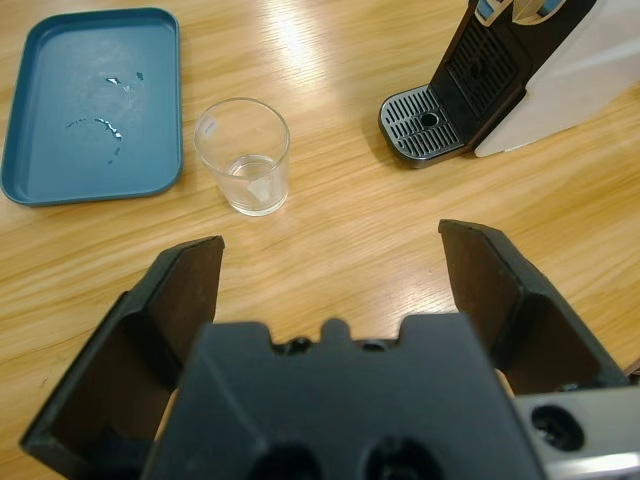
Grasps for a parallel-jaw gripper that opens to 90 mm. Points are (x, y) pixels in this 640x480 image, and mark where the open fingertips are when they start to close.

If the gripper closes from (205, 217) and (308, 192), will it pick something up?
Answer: No

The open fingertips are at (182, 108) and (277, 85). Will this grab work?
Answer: No

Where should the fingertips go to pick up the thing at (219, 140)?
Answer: [[190, 157], [295, 137]]

